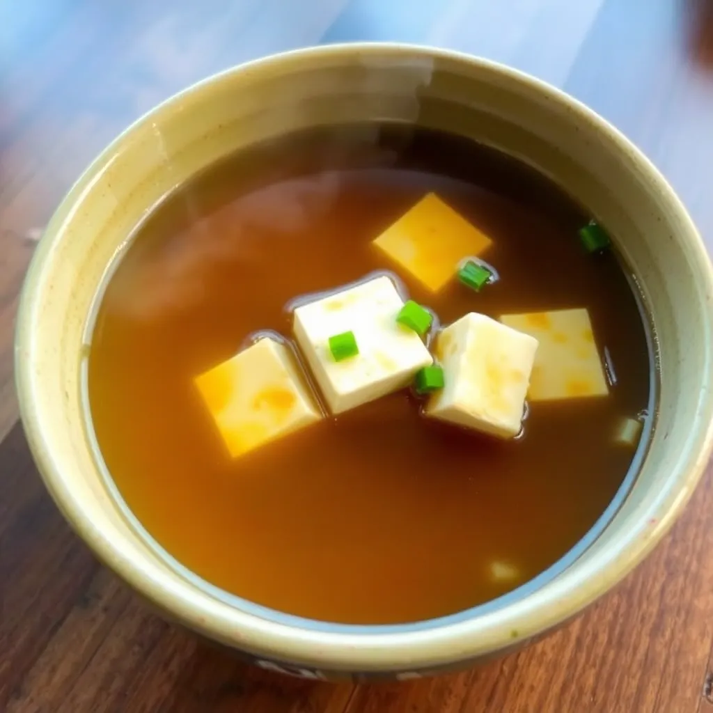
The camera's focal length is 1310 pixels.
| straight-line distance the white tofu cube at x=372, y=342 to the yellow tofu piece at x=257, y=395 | 1 inch. |
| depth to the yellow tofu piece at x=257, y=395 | 10 inches. |
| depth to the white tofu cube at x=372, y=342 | 10 inches. |
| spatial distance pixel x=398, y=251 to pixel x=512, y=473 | 2 inches. |
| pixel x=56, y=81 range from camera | 12 inches. |
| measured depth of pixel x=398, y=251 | 10 inches. |
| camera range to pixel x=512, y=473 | 9 inches. |
